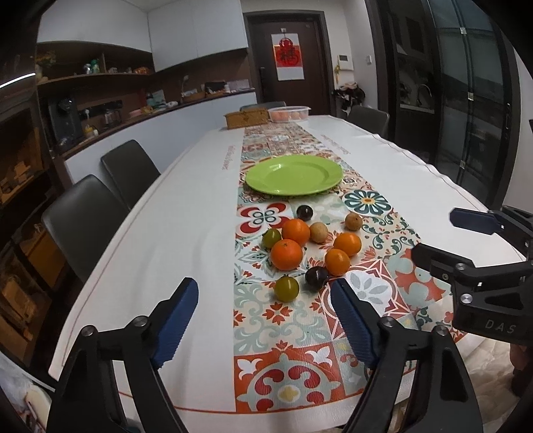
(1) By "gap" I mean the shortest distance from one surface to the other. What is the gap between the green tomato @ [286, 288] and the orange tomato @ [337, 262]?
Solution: 4 cm
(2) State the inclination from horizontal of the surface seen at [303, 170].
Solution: 4 deg
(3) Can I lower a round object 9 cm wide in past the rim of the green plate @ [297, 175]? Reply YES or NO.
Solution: YES
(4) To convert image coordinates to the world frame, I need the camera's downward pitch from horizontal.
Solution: 35 deg
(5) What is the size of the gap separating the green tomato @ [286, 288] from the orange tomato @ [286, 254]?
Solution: 2 cm
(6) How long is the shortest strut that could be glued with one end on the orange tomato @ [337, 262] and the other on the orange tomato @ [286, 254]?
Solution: 3 cm
